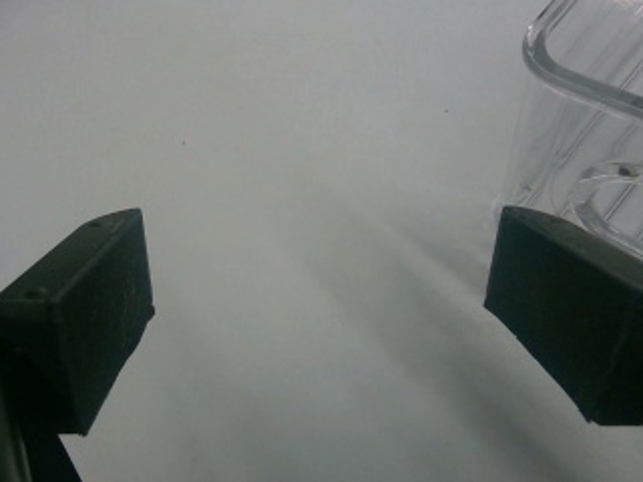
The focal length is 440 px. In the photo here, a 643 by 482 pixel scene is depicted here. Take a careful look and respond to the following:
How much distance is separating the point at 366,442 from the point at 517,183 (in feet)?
0.313

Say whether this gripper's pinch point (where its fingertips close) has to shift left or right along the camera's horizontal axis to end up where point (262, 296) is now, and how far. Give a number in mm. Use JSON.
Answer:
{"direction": "left", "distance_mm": 22}

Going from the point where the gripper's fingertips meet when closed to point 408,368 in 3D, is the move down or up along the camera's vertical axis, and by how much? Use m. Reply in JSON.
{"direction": "down", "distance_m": 0.032}

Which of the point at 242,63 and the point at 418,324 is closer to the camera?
the point at 418,324

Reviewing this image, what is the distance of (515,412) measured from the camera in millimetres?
124

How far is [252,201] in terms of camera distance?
0.172 metres

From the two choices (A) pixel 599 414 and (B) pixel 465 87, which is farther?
(B) pixel 465 87

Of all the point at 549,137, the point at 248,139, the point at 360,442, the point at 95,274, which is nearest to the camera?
the point at 95,274

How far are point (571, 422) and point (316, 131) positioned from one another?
0.129 metres

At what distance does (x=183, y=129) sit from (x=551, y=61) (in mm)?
150

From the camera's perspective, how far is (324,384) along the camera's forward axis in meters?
0.139

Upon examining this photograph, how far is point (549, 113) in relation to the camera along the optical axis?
0.155 m

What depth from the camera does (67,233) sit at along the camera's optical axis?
0.191m

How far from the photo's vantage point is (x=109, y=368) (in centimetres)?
7.8

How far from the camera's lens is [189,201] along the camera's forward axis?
18.0 centimetres

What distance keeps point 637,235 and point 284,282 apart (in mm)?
108

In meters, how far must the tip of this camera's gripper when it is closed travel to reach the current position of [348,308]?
0.038

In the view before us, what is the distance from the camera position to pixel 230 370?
0.148 meters

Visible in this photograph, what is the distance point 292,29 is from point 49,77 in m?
0.148

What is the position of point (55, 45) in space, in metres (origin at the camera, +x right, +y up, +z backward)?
(-0.160, 0.118, -0.250)

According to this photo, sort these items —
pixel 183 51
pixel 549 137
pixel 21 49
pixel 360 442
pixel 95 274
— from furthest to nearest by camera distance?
1. pixel 21 49
2. pixel 183 51
3. pixel 549 137
4. pixel 360 442
5. pixel 95 274

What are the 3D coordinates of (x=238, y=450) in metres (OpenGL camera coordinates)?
(-0.027, -0.067, -0.137)

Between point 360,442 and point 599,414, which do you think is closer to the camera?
point 599,414

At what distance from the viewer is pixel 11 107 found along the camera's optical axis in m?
0.238

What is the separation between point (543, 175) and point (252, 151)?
0.108 m

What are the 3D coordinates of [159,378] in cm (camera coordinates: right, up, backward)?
(-5.8, -5.0, -15.3)

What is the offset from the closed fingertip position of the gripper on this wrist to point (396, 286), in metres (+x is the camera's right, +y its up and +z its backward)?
(0.024, -0.008, -0.033)
